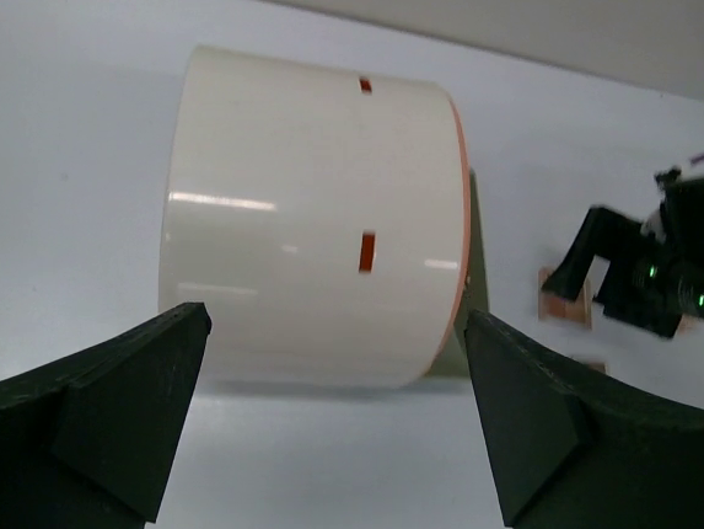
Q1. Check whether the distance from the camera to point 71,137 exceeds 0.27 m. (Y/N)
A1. Y

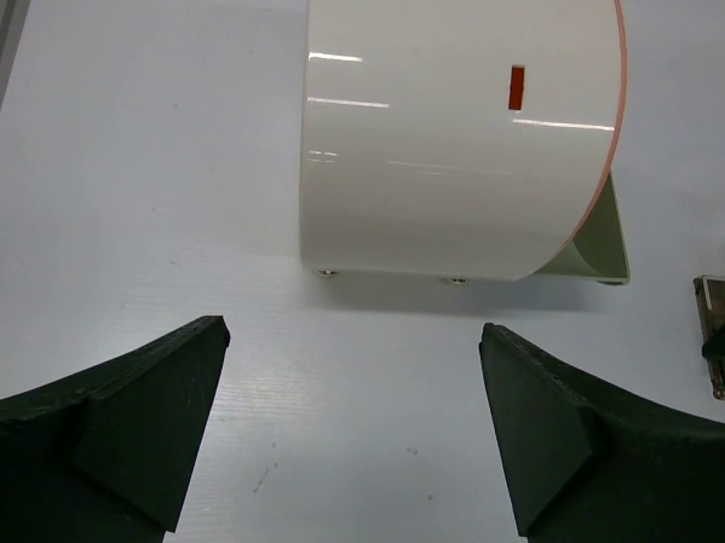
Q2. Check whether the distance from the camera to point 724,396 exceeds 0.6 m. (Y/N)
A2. N

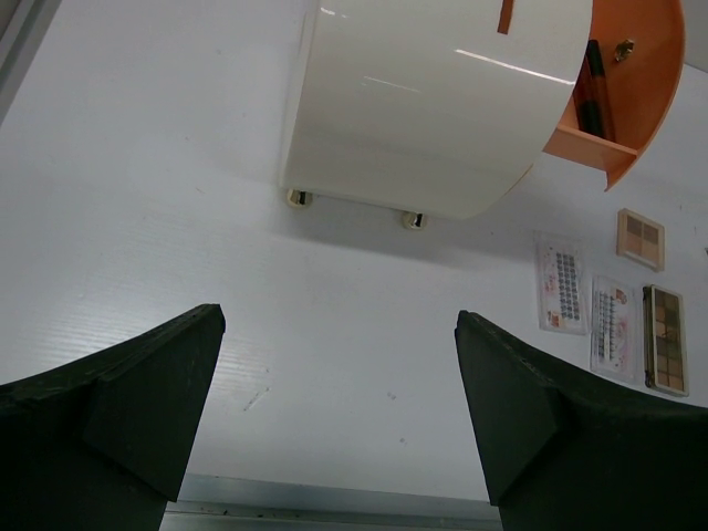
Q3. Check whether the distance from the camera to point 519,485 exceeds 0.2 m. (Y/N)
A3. N

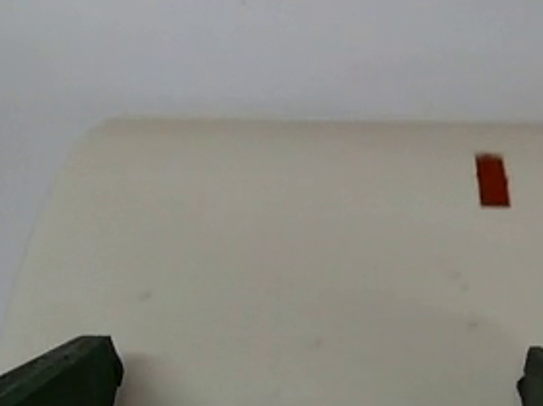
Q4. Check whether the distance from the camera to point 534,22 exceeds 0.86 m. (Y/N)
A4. N

